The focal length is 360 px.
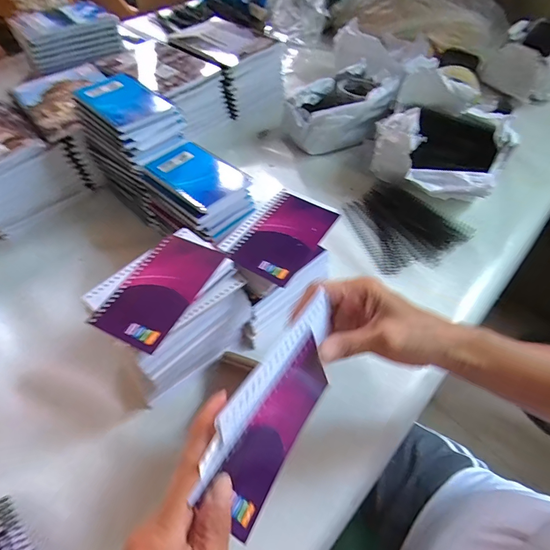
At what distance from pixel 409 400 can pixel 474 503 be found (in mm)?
140

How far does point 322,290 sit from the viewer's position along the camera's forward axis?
0.921 ft

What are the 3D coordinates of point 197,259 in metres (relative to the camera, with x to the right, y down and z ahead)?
(-0.082, -0.017, 0.379)

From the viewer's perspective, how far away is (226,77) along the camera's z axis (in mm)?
701

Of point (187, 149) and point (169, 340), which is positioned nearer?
point (169, 340)

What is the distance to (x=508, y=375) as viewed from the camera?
31.3 cm

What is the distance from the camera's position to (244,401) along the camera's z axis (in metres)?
0.214

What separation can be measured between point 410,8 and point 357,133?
47.3 cm

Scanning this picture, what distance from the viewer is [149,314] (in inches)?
13.31

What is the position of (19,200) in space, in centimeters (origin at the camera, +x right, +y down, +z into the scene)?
(-39.1, -11.4, 54.4)

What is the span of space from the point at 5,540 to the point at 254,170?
59.6cm

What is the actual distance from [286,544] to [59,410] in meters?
0.277

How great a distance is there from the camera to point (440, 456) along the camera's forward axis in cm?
49.0

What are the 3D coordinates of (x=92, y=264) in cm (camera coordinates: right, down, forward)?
(-27.5, -1.6, 53.5)

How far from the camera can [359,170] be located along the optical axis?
650 millimetres

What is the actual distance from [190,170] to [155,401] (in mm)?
298

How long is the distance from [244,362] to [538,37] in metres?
0.955

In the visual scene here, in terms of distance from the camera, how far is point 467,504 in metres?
0.403

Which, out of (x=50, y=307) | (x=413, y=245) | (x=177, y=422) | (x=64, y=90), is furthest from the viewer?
(x=64, y=90)

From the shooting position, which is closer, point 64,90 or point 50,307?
point 50,307

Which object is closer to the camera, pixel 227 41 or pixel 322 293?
pixel 322 293

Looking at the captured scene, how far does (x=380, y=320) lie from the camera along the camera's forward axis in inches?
10.75

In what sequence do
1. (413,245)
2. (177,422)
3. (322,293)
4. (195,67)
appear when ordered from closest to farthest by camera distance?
(322,293)
(177,422)
(413,245)
(195,67)
